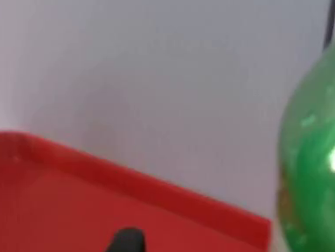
Q1. Range to the tray at pixel (66, 191)? No need to be exact.
A1. 329 millimeters

Q2. From the camera, how far is the point at (59, 124)? No need to be exact.
A2. 342 millimeters

Q3. What distance separates the point at (77, 18) from the tray at pixel (66, 191)? No need to be exact.
A3. 107 millimeters

Q4. Which has the larger depth value, the point at (120, 238) or the point at (33, 237)?
A4. The point at (33, 237)

Q5. Depth reading at the point at (8, 51)? No need to be exact.
A5. 334 millimeters

